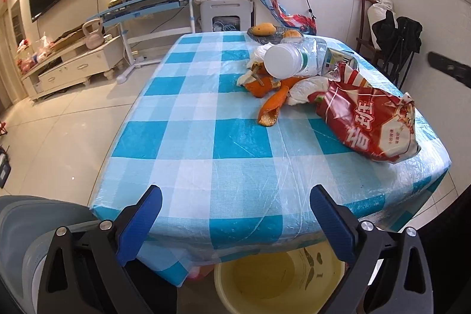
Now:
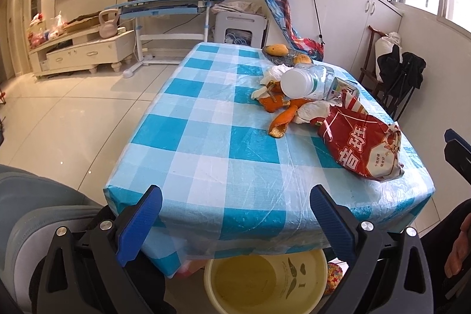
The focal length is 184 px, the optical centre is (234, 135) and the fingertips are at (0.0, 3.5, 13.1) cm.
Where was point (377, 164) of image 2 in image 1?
[392, 141]
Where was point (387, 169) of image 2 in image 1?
[403, 146]
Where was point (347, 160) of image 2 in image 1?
[356, 139]
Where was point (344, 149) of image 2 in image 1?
[352, 128]
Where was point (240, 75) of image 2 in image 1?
[225, 62]
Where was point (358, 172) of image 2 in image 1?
[370, 152]
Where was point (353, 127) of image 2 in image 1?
[357, 103]
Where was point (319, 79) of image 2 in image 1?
[309, 53]
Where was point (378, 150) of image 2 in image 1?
[390, 126]
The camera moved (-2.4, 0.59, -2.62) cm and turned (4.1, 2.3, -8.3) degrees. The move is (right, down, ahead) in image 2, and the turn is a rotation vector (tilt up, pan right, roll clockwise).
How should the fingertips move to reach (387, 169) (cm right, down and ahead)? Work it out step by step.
Match in image 1: (403, 146)
Lens distortion: too large to triangulate
Depth by eye ≈ 14.4 cm
Right of the camera ≈ 16.4 cm
Down from the camera ≈ 3.7 cm
From the fingertips = (right, down, depth) - fingertips = (16.4, 3.7, 14.4) - (0.0, 3.5, 13.1) = (16.4, 0.2, 1.3) cm
Between the fingers? no
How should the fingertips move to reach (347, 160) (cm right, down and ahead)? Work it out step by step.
Match in image 1: (356, 139)
Lens distortion: too large to triangulate
Depth by eye ≈ 18.7 cm
Right of the camera ≈ 13.3 cm
Down from the camera ≈ 3.0 cm
From the fingertips = (right, down, depth) - fingertips = (13.3, 3.0, 18.7) - (0.0, 3.5, 13.1) = (13.3, -0.5, 5.6) cm
Between the fingers? no
